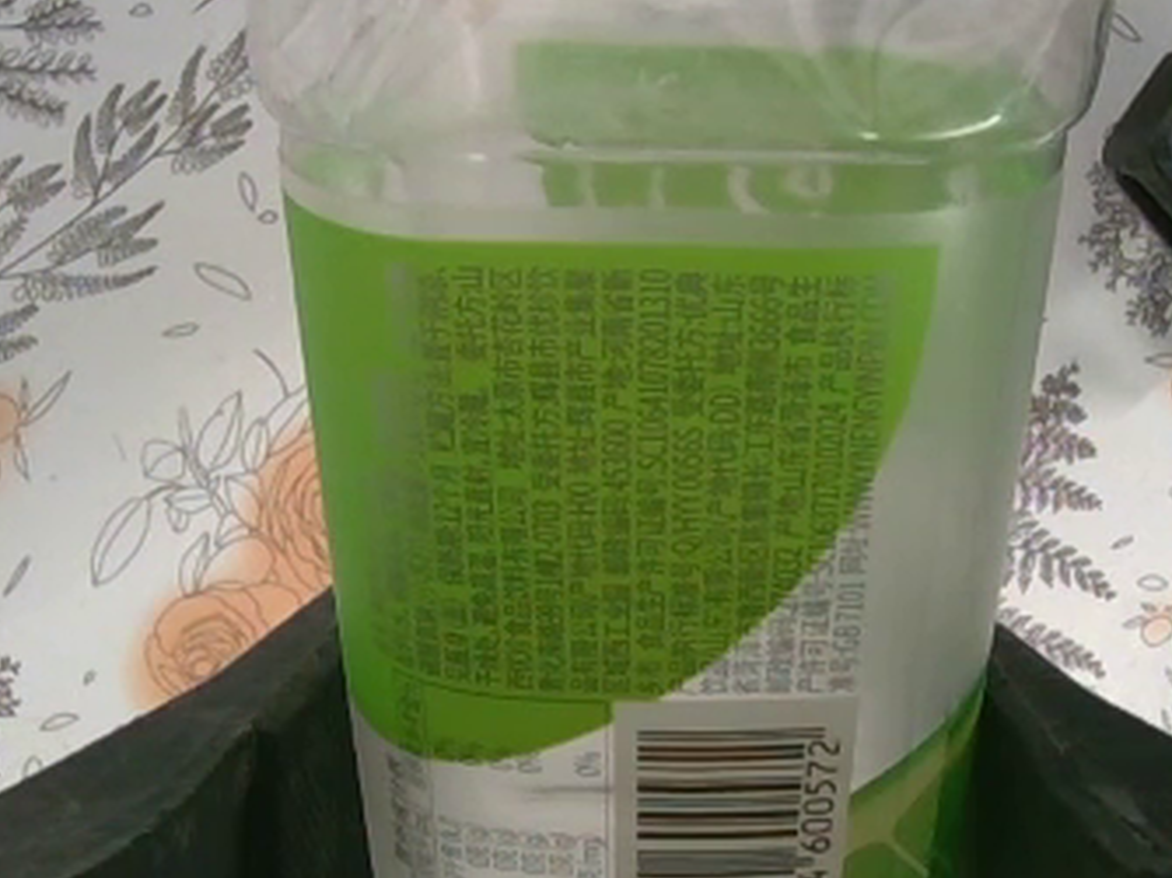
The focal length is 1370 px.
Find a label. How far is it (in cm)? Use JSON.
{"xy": [599, 456], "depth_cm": 8.8}
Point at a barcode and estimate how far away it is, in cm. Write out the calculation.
Position in the image: (732, 823)
Endpoints: (627, 865), (837, 865)
Apparent span = 837 - 627 = 210 px
True span ≈ 1.6 cm
Depth = focal length × true span / apparent span = 1370 × 1.6 / 210 = 10.4 cm
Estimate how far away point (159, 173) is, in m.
0.288
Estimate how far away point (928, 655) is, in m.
0.098
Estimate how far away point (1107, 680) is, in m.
0.315
